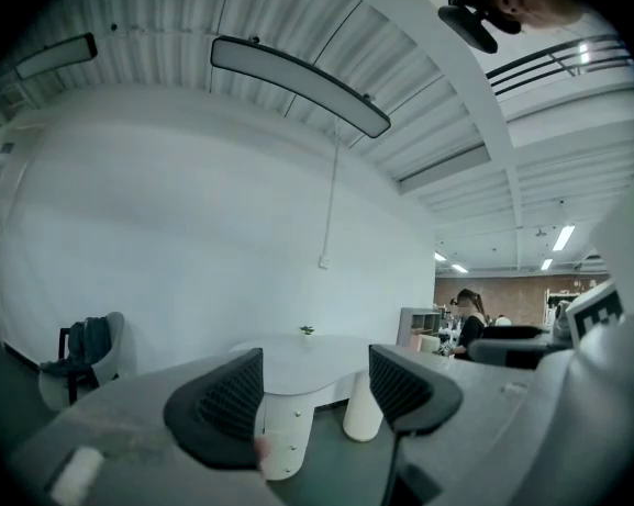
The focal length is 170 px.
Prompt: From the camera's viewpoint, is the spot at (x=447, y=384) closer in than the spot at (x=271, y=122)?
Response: Yes.

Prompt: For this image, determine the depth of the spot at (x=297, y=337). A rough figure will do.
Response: Approx. 105 centimeters.

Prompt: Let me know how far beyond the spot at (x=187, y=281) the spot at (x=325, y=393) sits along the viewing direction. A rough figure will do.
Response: Approx. 32 centimeters.

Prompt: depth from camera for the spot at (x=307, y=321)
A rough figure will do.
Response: Approx. 113 centimeters.

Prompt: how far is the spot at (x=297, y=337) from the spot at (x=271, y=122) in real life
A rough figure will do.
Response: Approx. 172 centimeters.

